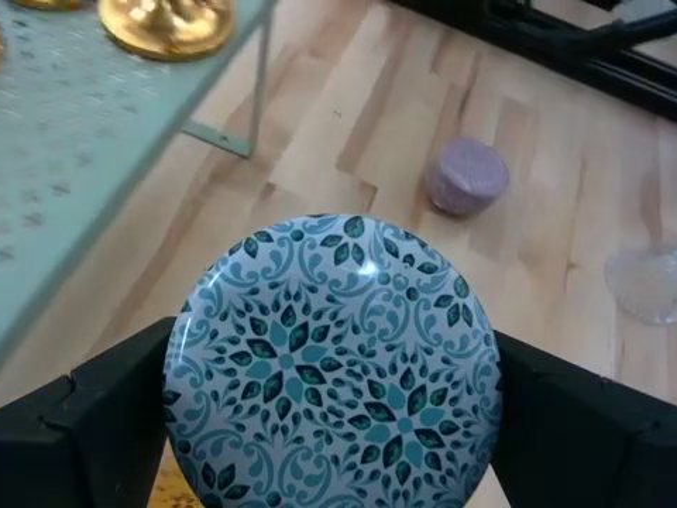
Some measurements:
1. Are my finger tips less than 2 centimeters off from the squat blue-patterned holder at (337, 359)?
No.
